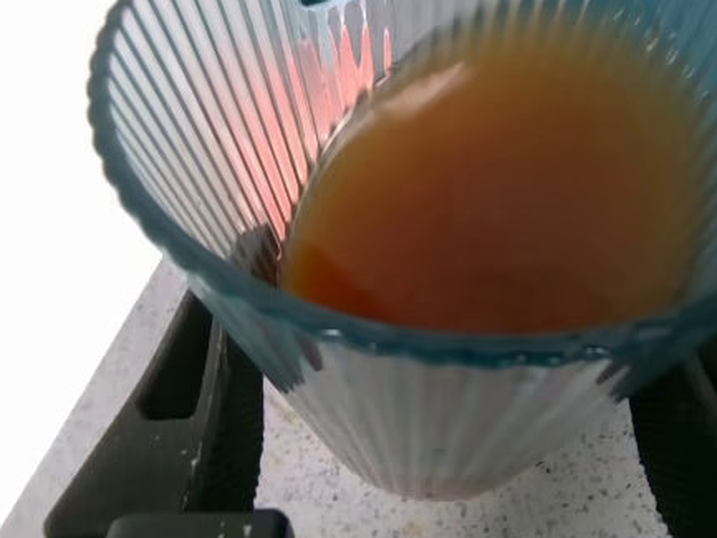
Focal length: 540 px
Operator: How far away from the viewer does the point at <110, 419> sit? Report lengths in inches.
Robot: It's roughly 18.3 in from the lens.
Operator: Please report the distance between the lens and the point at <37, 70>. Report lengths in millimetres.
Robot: Close to 310 mm.
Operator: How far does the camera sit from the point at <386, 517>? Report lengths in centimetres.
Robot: Estimated at 28.5 cm.
